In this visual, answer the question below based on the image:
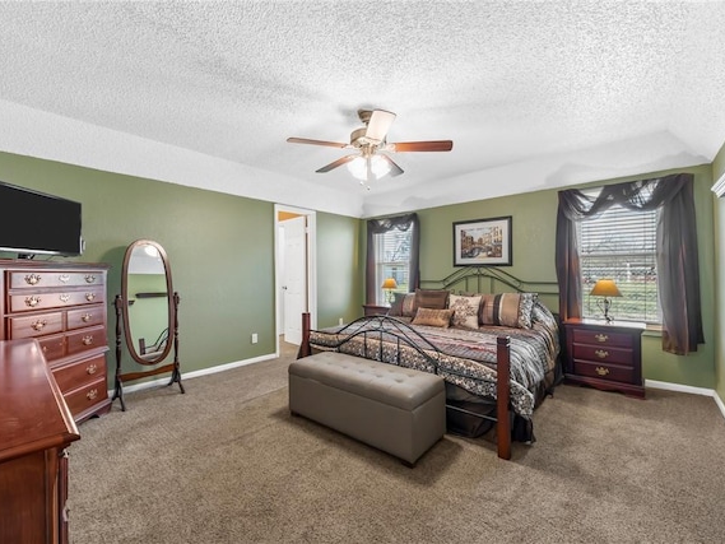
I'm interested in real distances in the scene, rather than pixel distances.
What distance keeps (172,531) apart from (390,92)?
3181mm

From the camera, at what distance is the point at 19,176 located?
2.98 m

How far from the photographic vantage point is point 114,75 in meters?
2.49

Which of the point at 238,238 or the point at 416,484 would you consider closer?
the point at 416,484

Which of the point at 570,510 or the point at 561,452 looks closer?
the point at 570,510

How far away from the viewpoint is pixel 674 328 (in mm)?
3392

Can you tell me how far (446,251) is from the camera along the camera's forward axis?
518 cm

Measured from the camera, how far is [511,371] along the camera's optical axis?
2442mm

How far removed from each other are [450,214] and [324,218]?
82.7 inches

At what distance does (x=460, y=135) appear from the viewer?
3550mm

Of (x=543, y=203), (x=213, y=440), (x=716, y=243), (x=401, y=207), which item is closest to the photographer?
(x=213, y=440)

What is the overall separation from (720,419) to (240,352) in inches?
199

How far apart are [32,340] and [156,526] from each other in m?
1.15

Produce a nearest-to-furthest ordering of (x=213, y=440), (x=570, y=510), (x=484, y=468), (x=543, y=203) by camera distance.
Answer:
1. (x=570, y=510)
2. (x=484, y=468)
3. (x=213, y=440)
4. (x=543, y=203)

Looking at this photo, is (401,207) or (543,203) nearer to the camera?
(543,203)

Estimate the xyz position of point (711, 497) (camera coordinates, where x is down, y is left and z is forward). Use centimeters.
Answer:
(128, -198, 188)

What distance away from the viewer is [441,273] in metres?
5.22

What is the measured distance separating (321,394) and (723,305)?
12.0 feet

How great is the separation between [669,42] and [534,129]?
51.7 inches

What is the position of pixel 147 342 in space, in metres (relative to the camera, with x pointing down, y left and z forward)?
(0.77, 2.36, 3.59)

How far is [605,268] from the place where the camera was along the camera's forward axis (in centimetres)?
395

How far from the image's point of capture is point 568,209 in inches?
158

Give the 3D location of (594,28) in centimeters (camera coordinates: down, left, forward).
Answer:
(-147, -140, 200)
